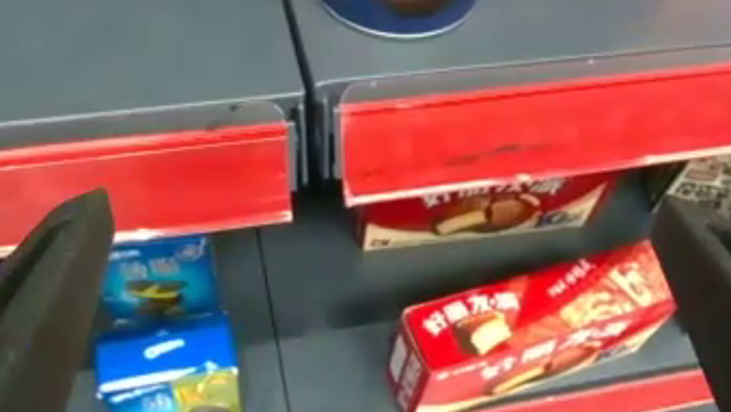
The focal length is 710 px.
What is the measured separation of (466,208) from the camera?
709mm

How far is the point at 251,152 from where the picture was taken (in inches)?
10.97

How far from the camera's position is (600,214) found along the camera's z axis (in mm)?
781

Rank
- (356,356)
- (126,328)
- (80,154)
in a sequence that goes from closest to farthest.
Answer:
(80,154)
(126,328)
(356,356)

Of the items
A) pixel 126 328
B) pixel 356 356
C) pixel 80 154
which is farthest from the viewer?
pixel 356 356

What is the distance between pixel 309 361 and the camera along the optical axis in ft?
2.158

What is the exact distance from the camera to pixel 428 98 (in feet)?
0.976

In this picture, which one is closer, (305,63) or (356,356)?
(305,63)

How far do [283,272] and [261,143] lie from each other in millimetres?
440

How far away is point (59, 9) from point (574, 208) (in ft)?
1.941

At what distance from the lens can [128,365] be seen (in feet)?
1.631

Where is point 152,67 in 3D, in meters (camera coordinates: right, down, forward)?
(-0.084, -0.054, 0.275)

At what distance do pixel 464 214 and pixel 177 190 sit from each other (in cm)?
47.5

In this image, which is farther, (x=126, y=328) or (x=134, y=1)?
(x=126, y=328)

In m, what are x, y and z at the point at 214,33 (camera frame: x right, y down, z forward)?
(-0.062, -0.071, 0.290)

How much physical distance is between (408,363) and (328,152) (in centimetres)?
32.8

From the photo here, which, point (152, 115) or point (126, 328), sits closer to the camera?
point (152, 115)

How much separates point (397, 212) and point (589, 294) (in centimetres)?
19.7

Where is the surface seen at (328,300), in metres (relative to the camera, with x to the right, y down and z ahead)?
(-0.037, 0.094, 0.695)

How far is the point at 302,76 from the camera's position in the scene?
29.5 cm

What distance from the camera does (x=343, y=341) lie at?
0.672m

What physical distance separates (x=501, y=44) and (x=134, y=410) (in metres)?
0.389

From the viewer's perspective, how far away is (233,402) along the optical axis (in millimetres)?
557
